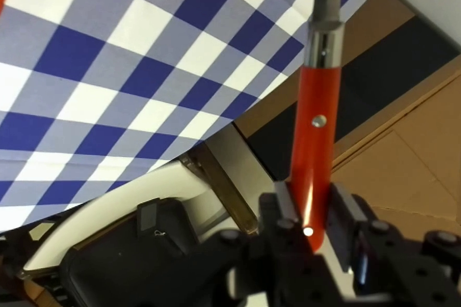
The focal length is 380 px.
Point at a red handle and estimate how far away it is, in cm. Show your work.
Pixel: (319, 79)
Opposite edges: (292, 155), (331, 159)
Size in the image = √((331 - 292)² + (159 - 155)²) = 39 px
Actual size ≈ 1.6 cm
Distance from the camera = focal length · actual size / size in the image = 380 · 1.6 / 39 = 15.6 cm
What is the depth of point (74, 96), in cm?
32.6
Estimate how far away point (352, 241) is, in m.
0.139
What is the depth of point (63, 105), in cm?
32.7
